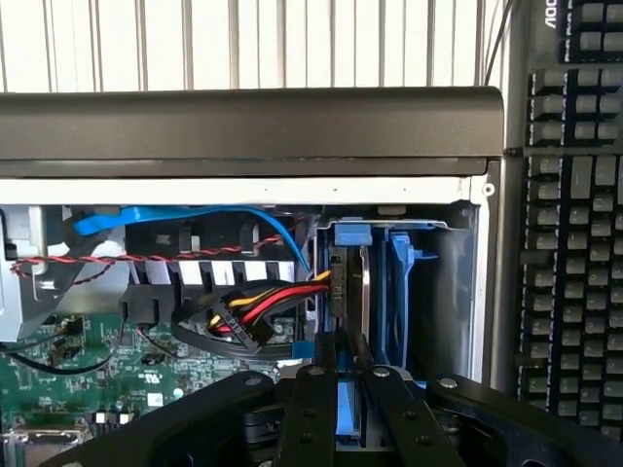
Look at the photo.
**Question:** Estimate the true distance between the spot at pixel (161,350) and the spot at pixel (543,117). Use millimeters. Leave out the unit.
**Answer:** 358

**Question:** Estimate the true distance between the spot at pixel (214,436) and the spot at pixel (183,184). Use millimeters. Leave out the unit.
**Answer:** 103

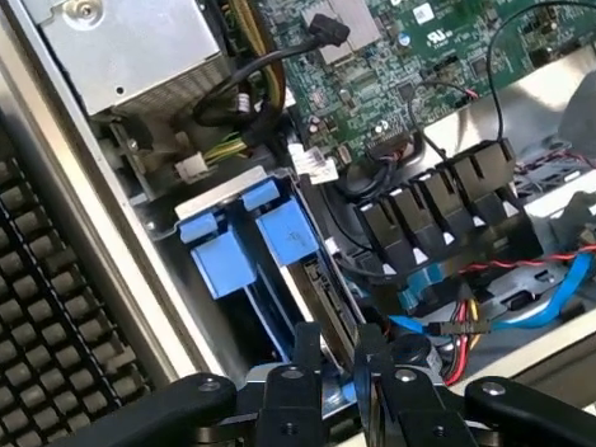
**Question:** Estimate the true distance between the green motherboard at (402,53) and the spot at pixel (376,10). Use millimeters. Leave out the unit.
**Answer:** 36

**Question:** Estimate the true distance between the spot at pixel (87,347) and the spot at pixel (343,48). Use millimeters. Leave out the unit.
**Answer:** 282

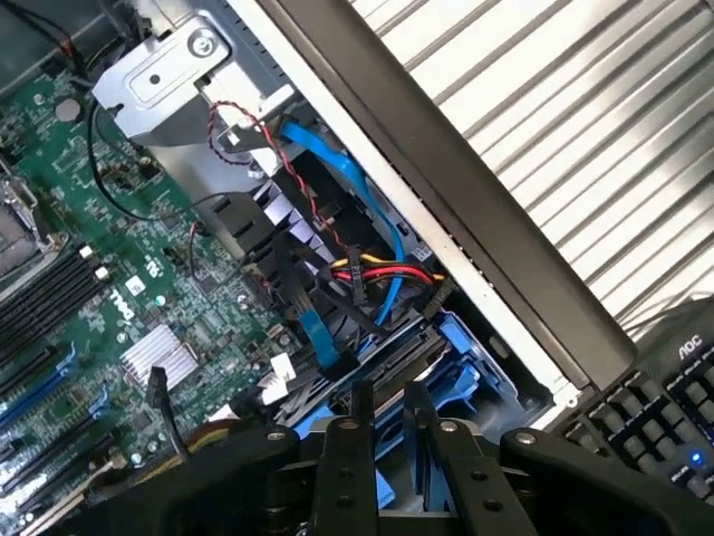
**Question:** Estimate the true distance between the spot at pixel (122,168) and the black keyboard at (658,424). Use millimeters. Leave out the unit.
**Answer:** 467

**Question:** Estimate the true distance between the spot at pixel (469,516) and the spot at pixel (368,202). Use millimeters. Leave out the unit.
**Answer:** 165

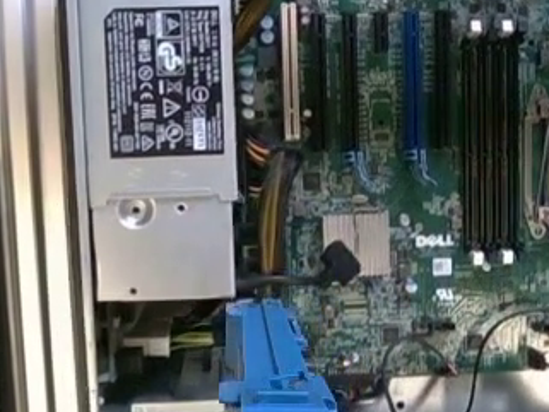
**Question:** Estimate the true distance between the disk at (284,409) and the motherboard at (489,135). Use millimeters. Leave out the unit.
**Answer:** 378

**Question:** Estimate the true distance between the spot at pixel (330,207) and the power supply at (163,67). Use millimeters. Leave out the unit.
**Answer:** 193

